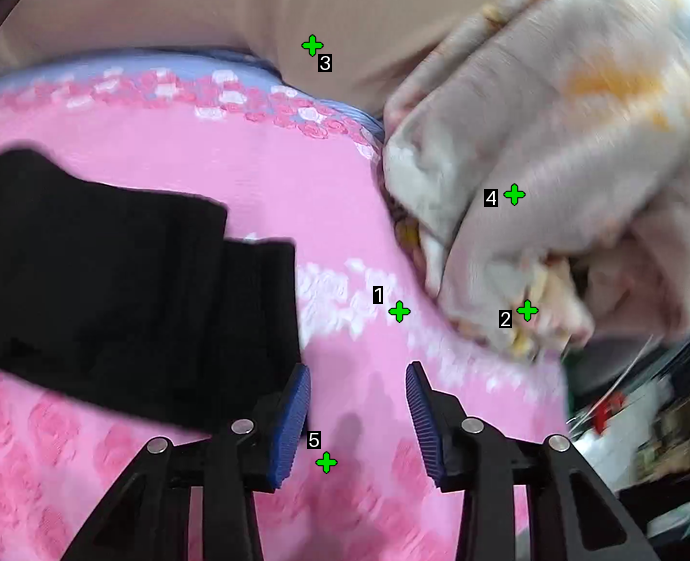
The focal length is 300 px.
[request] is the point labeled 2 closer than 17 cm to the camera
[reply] nope
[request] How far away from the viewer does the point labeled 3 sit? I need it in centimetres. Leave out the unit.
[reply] 31.4
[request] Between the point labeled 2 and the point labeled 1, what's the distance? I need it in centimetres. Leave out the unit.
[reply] 15.2
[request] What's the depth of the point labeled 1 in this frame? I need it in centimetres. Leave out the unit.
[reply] 19.5
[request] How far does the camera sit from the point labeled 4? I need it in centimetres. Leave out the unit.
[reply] 22.5
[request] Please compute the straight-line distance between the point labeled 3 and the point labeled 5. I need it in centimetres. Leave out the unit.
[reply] 45.2
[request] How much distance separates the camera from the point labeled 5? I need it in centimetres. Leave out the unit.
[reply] 11.4
